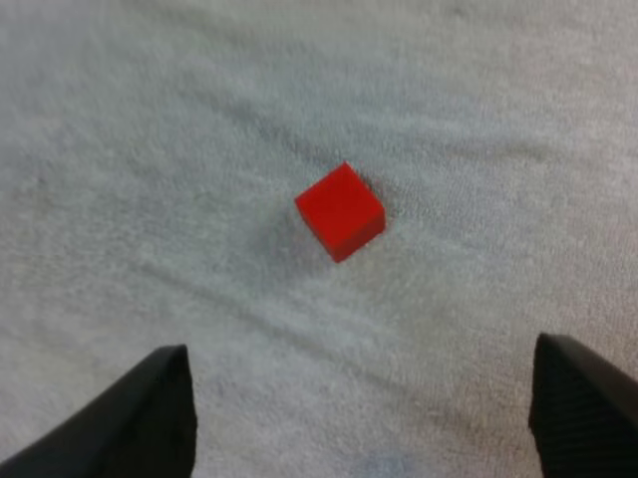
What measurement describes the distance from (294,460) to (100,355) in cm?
13.3

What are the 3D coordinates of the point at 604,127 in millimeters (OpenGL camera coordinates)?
(173, 75, -381)

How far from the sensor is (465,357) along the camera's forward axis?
351mm

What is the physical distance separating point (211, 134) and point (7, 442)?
22.5cm

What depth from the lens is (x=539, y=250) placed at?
36.4 centimetres

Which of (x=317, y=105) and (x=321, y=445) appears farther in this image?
(x=317, y=105)

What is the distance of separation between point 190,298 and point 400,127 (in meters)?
0.172

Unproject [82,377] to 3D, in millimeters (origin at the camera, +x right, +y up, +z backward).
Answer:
(-146, -78, -366)

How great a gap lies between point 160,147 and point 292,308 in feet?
0.468

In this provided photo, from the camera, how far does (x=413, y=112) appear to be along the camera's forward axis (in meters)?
0.397

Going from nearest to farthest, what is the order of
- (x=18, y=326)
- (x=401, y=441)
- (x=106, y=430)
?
1. (x=106, y=430)
2. (x=401, y=441)
3. (x=18, y=326)

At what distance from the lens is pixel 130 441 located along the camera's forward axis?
8.3 cm

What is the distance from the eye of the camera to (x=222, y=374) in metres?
0.360

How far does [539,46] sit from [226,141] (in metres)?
0.215

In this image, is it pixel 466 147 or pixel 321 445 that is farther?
pixel 466 147

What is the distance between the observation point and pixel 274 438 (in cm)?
34.7

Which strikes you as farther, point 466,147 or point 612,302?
point 466,147

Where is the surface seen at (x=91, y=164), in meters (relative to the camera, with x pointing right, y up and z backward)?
(-0.157, 0.056, -0.407)

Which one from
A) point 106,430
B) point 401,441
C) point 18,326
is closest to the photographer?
point 106,430

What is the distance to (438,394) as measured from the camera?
0.346m

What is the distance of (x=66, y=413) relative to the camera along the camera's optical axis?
1.185 ft

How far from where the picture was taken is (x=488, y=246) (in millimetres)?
367

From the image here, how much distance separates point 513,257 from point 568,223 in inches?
1.54
